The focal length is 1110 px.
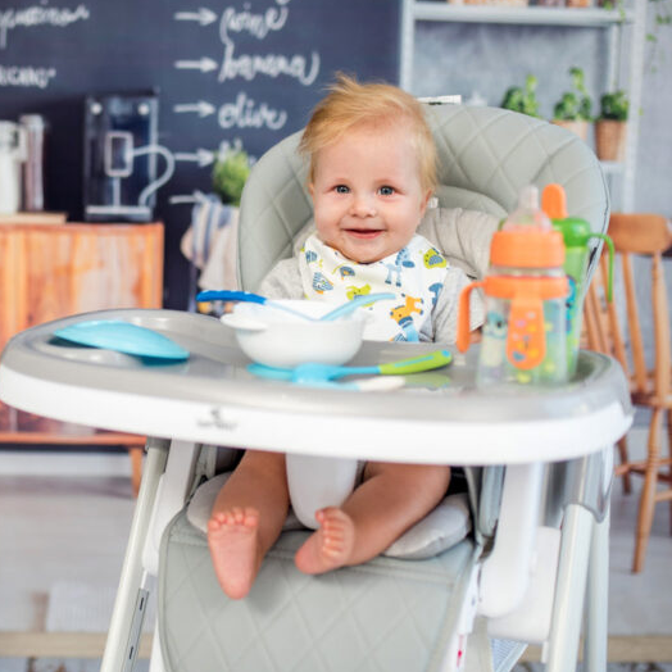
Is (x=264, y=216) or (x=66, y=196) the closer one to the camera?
(x=264, y=216)

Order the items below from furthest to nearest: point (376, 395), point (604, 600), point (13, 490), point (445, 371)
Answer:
1. point (13, 490)
2. point (604, 600)
3. point (445, 371)
4. point (376, 395)

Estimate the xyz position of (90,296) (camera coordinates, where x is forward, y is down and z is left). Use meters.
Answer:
(3.12, -0.11, 0.69)

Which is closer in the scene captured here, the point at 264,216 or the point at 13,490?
the point at 264,216

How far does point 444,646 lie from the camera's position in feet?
3.78

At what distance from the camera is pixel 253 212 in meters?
1.69

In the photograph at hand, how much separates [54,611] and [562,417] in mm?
1662

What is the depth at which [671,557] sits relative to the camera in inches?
110

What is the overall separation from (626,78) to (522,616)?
9.03 ft

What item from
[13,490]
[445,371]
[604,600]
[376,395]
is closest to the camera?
[376,395]

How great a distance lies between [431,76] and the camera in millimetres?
3617

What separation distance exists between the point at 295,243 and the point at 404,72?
1.83m

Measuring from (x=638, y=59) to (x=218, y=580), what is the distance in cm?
272

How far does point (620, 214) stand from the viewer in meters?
2.76

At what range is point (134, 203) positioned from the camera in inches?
126

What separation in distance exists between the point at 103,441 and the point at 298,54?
4.24 ft

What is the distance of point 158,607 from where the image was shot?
1250mm

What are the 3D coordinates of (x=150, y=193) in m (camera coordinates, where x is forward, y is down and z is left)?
(3.27, -0.42, 0.54)

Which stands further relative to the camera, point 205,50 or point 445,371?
point 205,50

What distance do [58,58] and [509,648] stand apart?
2.49 meters

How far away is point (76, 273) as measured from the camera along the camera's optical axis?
311cm

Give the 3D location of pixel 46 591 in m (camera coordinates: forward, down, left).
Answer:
(2.48, 0.57, 0.64)

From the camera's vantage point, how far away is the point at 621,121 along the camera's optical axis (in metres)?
3.41
